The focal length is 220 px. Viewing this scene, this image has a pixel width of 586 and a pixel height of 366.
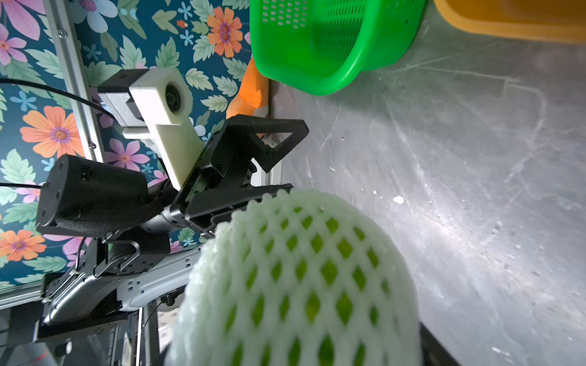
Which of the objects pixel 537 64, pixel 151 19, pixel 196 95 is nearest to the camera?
pixel 537 64

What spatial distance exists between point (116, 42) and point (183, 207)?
0.535 m

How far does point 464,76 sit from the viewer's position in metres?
0.190

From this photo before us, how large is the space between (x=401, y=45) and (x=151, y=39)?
0.565m

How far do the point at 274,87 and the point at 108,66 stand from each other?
377 millimetres

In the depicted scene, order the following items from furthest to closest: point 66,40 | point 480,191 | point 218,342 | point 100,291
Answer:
point 66,40, point 100,291, point 480,191, point 218,342

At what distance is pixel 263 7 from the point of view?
327 millimetres

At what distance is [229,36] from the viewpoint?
1.928 feet

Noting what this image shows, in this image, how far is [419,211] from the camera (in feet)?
0.782

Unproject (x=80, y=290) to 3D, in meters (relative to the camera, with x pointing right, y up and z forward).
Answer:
(-0.236, -0.111, 0.251)

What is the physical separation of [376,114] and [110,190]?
28.3cm

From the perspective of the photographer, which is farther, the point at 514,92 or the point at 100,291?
the point at 100,291

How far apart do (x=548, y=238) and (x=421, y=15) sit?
0.683 feet

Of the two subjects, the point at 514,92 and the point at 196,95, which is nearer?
the point at 514,92

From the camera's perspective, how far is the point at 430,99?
217 mm

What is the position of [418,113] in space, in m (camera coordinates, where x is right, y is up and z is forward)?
(0.131, 0.068, 0.228)

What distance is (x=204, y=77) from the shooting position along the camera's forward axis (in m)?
0.603

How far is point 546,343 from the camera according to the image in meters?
0.162

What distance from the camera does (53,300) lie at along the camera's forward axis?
26.6 centimetres

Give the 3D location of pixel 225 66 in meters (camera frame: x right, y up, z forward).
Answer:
(-0.186, 0.301, 0.616)

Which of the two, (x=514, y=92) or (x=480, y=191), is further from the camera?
(x=480, y=191)

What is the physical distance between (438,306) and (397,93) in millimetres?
218

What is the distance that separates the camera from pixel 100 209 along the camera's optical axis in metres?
0.179
